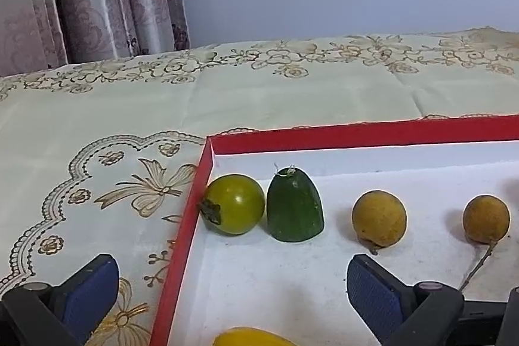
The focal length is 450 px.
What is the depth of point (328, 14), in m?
1.16
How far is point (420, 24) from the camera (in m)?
1.08
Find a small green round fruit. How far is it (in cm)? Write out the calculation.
Pixel: (232, 206)
Edges: (207, 186), (259, 220)
Apparent span = √((259 − 207)² + (220 − 186)²) = 62 px
Real span ≈ 3.4 cm
Depth = focal length × real span ÷ apparent span = 450 × 3.4 ÷ 62 = 24.7 cm
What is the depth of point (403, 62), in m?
0.47
